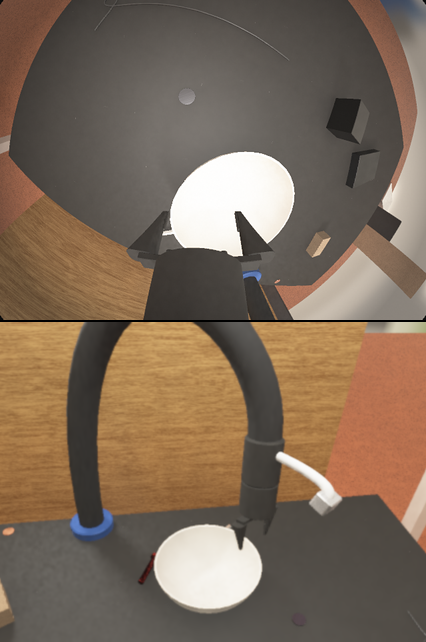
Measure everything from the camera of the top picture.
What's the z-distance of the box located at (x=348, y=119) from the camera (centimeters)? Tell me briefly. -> It's 23.5 cm away.
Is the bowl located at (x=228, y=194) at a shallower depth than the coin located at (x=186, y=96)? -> Nope
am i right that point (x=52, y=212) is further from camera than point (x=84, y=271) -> Yep
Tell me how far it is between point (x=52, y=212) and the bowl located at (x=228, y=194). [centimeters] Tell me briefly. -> 68.0 cm
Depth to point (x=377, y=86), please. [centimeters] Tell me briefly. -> Somewhere near 29.4 cm.
